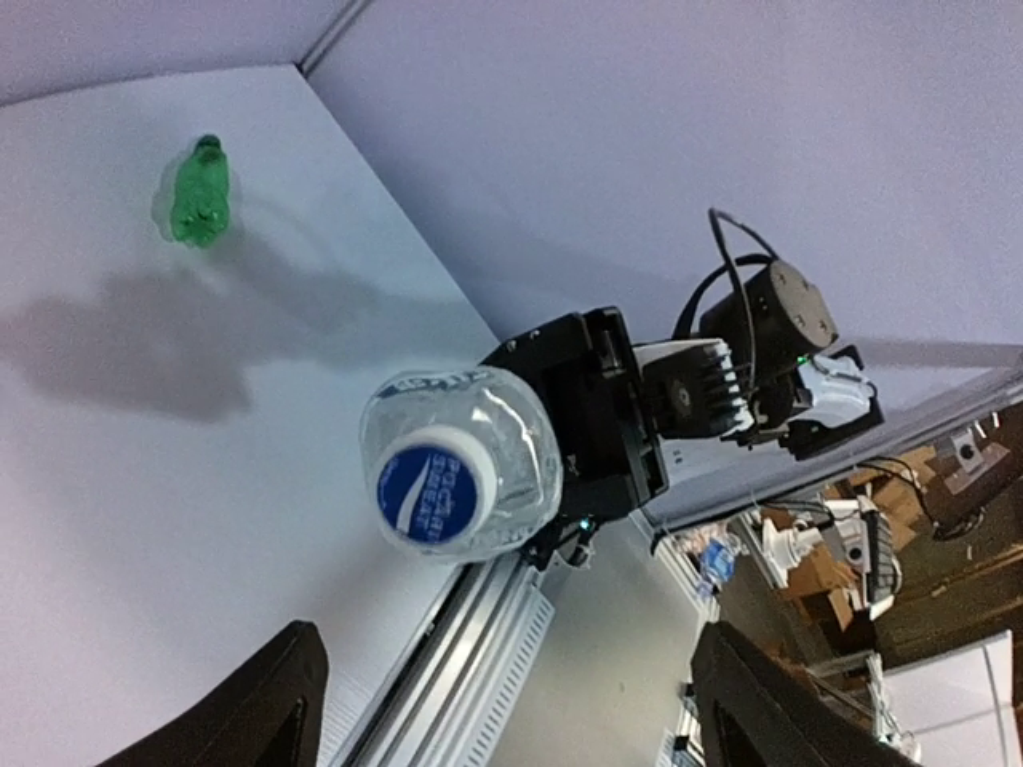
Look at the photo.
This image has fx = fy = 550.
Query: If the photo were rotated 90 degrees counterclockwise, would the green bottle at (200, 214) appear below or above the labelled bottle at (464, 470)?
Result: below
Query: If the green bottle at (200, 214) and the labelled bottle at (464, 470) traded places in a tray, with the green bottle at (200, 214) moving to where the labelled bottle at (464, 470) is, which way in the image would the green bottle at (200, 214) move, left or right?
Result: right
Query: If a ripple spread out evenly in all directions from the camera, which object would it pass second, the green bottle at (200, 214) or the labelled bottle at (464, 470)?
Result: the green bottle
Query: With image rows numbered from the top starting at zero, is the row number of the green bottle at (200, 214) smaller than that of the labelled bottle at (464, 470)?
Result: yes
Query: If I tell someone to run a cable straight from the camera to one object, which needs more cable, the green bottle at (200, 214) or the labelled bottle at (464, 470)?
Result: the green bottle
